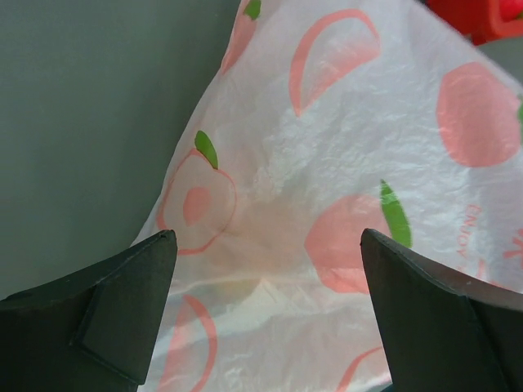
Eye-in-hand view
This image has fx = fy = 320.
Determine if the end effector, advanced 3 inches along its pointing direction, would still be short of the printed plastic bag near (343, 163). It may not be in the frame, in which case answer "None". no
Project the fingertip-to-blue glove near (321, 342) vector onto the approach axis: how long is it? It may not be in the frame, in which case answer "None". None
